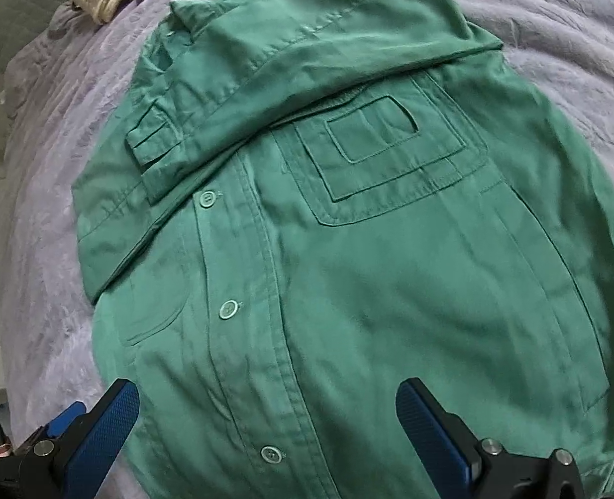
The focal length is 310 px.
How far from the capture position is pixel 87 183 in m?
0.341

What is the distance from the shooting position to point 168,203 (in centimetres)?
26.1

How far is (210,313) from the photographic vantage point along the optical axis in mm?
209

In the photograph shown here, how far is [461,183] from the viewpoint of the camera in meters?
0.160

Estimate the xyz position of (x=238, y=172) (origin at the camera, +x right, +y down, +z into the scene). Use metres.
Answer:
(-0.054, -0.063, 0.237)

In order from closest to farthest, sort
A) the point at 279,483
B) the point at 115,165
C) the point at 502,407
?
the point at 502,407
the point at 279,483
the point at 115,165

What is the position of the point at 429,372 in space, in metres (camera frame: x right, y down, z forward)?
(0.062, 0.058, 0.135)

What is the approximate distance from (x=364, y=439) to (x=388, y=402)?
0.025 meters

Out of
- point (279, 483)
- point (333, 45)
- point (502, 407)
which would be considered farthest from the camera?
point (333, 45)

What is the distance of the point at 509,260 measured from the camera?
131 mm

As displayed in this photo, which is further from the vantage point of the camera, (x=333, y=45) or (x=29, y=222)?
(x=29, y=222)

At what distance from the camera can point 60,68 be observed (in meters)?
0.571

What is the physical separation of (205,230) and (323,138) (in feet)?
0.384

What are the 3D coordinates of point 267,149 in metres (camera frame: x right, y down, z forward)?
(-0.029, -0.078, 0.229)

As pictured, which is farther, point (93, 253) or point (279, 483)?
point (93, 253)

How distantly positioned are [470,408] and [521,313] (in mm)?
51

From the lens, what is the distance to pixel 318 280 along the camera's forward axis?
178 millimetres

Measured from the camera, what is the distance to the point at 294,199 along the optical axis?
20.7cm

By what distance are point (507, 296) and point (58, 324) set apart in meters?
0.543

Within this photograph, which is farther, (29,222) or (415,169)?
(29,222)

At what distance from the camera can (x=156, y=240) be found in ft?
0.872

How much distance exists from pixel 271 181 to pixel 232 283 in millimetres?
79

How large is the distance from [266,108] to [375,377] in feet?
0.680
